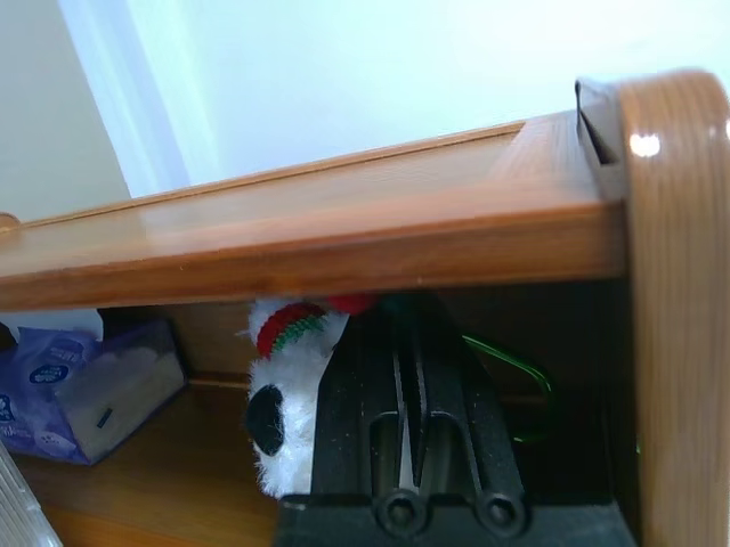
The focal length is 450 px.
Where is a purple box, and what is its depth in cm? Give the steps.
Location: (80, 388)
Endpoints: (88, 333), (96, 462)
Size in the image = √((96 - 88)² + (462 - 333)²) = 129 px
Actual size ≈ 9.4 cm
Distance from the camera = focal length · actual size / size in the image = 450 · 9.4 / 129 = 32.8 cm
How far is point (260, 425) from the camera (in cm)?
11.0
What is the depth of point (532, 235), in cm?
7.0
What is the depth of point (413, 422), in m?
0.07
